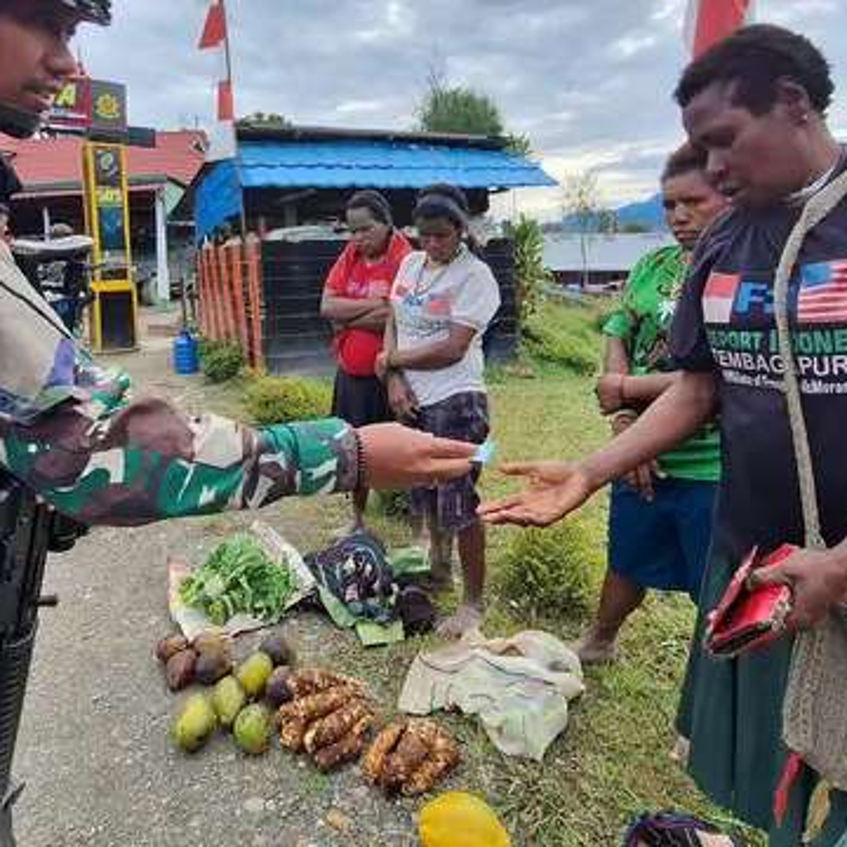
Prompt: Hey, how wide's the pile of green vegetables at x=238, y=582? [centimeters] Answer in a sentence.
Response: Width-wise, the pile of green vegetables at x=238, y=582 comes in at 31.9 centimeters.

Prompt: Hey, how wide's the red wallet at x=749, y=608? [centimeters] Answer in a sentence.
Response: Width-wise, the red wallet at x=749, y=608 comes in at 8.1 centimeters.

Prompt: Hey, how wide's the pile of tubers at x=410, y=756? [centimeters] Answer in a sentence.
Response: Width-wise, the pile of tubers at x=410, y=756 comes in at 20.5 centimeters.

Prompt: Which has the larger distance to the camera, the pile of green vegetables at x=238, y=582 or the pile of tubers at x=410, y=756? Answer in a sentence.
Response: Checking the pile of green vegetables at x=238, y=582 against the pile of tubers at x=410, y=756, the farther from the camera turns out to be the pile of green vegetables.

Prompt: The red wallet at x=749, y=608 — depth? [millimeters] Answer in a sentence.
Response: Looking through the camera, the red wallet at x=749, y=608 is about 1160 millimeters away.

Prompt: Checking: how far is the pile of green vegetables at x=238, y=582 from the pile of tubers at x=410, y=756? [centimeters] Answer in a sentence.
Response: The distance from the pile of green vegetables at x=238, y=582 to the pile of tubers at x=410, y=756 is 101.3 centimeters.

